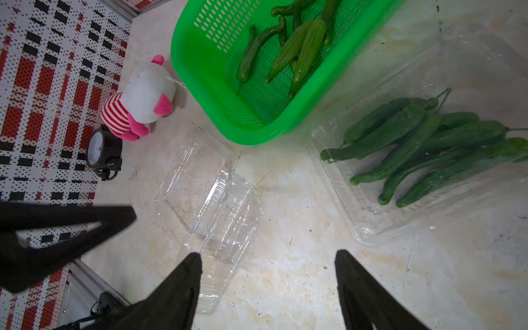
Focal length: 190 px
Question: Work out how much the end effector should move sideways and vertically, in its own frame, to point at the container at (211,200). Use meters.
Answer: Shift 0.099 m left and 0.122 m down.

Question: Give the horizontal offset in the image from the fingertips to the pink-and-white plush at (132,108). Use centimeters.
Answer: My estimate is 27.6 cm left.

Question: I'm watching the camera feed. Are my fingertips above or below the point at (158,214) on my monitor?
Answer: The fingertips appear below the point at (158,214) in the image.

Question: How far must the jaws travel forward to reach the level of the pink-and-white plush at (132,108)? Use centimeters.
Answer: 32.4 cm more.

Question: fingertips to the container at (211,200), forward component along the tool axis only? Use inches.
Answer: Roughly 8.4 in ahead of the tips.

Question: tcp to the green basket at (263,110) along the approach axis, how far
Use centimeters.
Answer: The green basket at (263,110) is 25.5 cm ahead.

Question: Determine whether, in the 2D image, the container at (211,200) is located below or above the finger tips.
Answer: The container at (211,200) appears above the finger tips in the 2D image.

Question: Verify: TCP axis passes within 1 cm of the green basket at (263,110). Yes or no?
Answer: no

